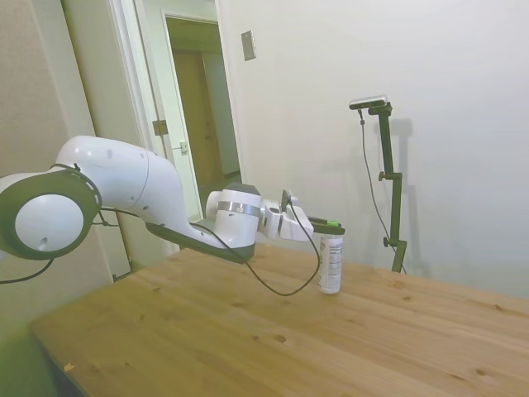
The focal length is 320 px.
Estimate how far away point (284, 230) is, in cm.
74.8
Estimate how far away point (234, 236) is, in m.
0.685
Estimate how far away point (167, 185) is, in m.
0.564
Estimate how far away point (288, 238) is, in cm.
74.9
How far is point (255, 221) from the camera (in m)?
0.713
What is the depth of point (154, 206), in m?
0.559
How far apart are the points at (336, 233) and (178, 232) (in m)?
0.413
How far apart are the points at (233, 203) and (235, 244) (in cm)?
8.8
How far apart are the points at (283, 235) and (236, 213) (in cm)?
12.9
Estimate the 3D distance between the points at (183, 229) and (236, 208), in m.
0.133
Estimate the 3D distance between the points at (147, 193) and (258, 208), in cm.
25.6
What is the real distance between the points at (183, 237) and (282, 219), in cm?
24.3
